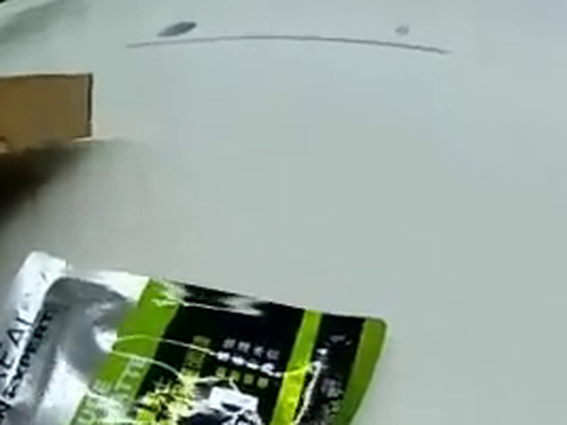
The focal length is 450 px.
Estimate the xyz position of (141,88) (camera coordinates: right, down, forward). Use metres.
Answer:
(-0.106, -0.099, 0.324)

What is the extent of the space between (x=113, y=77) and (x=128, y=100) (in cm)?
6.2

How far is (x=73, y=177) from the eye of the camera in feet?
0.807

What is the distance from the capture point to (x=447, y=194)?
0.204m

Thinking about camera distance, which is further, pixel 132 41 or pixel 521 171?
pixel 132 41

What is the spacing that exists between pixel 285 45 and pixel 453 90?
0.462 ft

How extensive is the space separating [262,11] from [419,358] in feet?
1.291

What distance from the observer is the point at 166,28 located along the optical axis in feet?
1.414

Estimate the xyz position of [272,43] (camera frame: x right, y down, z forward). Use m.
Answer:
(-0.008, -0.143, 0.358)

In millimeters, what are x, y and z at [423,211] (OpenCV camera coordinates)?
(63, -2, 196)

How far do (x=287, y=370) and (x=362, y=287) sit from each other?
4.5 cm

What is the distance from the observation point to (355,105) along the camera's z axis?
0.883 ft

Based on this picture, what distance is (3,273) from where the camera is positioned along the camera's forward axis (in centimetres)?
19.5

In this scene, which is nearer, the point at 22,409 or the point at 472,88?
the point at 22,409

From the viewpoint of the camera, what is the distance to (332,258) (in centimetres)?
18.0

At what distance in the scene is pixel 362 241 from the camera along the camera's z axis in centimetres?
18.5

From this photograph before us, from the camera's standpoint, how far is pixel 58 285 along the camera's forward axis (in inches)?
7.10

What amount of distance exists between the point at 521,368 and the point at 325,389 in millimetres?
72

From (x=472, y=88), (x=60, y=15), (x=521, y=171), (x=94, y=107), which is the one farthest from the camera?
(x=60, y=15)

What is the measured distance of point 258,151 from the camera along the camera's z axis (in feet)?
0.784

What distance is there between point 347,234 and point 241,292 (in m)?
0.051

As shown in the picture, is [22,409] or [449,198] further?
[449,198]

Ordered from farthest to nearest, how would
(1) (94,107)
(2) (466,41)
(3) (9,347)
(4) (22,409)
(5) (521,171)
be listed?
(2) (466,41) → (1) (94,107) → (5) (521,171) → (3) (9,347) → (4) (22,409)
